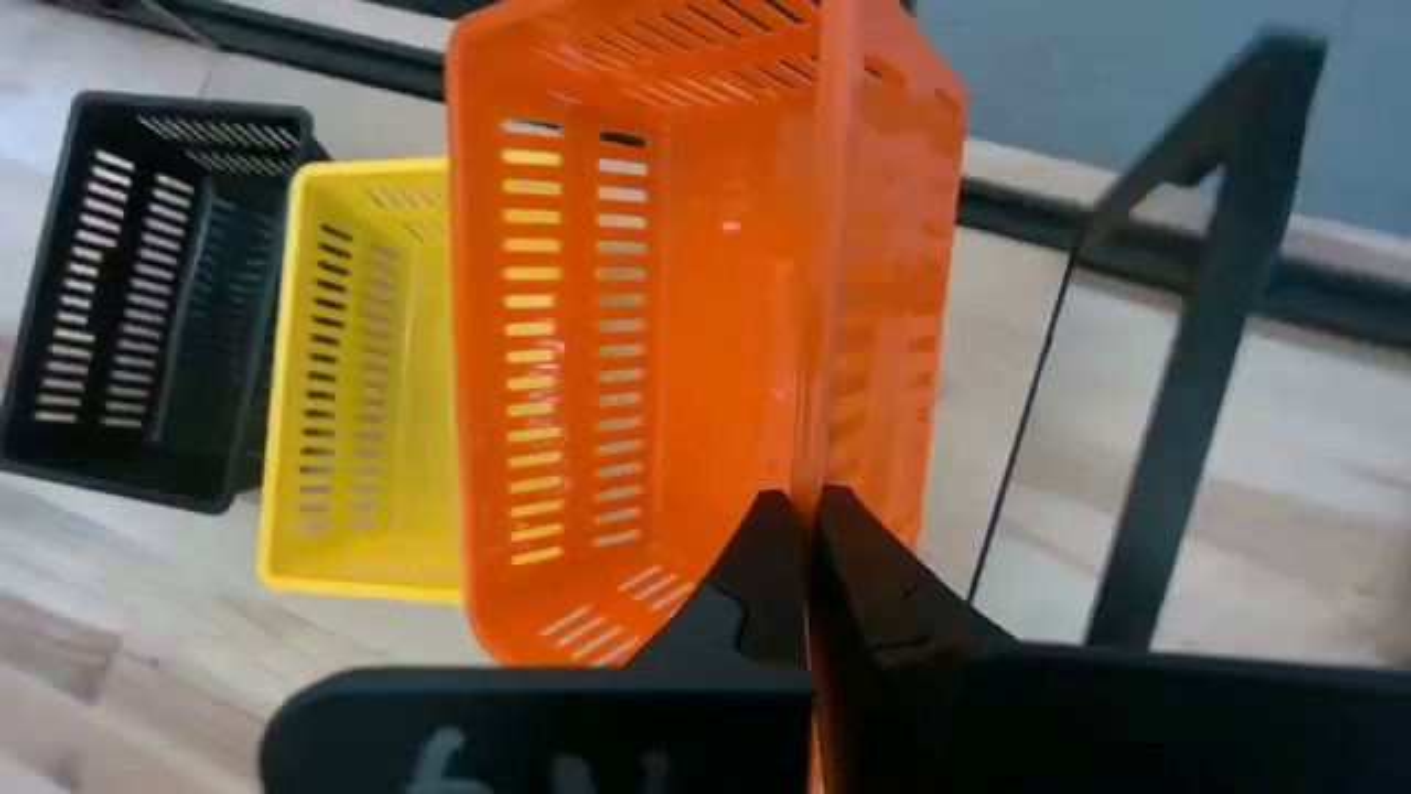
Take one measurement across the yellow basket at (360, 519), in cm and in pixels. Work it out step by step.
Real span ≈ 15.5 cm
Opposite edges: (359, 164), (359, 596)
Span in pixels = 596 - 164 = 432 px
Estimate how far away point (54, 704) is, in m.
0.40
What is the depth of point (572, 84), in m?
0.17
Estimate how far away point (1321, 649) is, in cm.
26.6
